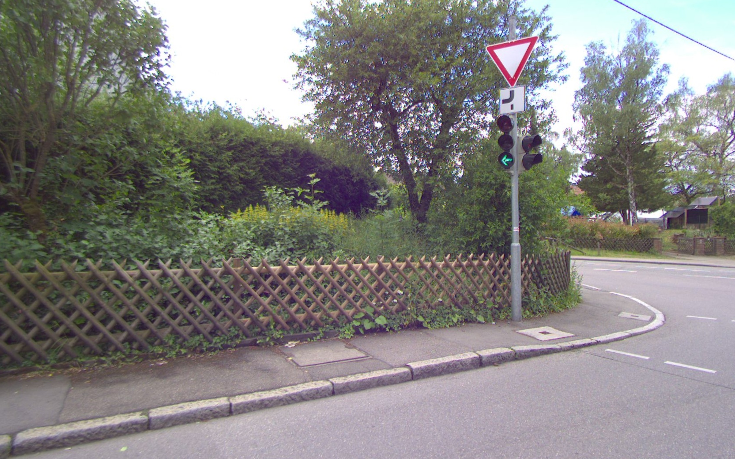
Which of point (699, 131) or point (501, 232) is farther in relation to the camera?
point (699, 131)

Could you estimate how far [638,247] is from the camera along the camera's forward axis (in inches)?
1184

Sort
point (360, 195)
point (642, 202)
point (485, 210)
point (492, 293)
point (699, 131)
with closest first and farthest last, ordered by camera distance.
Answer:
point (492, 293) → point (485, 210) → point (360, 195) → point (642, 202) → point (699, 131)

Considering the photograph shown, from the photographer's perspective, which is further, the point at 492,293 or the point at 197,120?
the point at 197,120

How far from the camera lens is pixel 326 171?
12331 mm

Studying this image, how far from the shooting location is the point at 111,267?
178 inches

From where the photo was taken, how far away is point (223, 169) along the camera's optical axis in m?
9.04

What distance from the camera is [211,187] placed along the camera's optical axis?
883cm

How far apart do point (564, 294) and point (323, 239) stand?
5.37 meters

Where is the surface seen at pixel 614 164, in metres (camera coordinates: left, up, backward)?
(-21.78, 5.55, -38.62)

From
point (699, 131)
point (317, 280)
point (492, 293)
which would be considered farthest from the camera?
point (699, 131)

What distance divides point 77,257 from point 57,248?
230mm

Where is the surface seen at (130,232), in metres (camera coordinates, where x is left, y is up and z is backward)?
(3.18, -0.03, -5.80)

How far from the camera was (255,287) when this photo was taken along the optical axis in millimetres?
5331

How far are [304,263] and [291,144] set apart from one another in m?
6.06

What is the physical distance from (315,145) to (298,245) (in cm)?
595

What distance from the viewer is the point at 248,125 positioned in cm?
1000

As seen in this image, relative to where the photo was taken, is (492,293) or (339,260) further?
(492,293)

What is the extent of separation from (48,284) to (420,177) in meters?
7.01

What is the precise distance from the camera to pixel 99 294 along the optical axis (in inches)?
178

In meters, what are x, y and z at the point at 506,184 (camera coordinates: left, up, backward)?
(-2.57, 0.79, -8.08)

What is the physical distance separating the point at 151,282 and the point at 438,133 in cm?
599

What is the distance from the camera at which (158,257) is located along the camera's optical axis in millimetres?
5493
